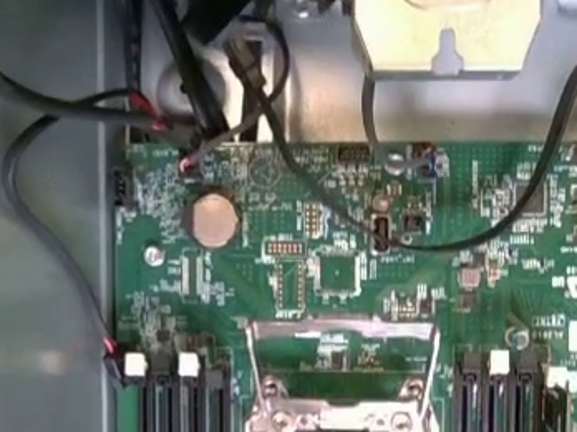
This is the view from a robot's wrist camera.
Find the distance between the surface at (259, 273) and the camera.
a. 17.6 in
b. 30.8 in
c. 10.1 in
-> c
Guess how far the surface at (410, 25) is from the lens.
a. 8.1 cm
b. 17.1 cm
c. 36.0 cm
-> b
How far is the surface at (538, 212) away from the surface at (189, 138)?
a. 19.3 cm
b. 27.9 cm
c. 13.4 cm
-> c
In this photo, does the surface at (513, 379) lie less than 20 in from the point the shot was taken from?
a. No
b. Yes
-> b
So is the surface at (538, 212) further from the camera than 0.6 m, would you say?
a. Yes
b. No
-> b
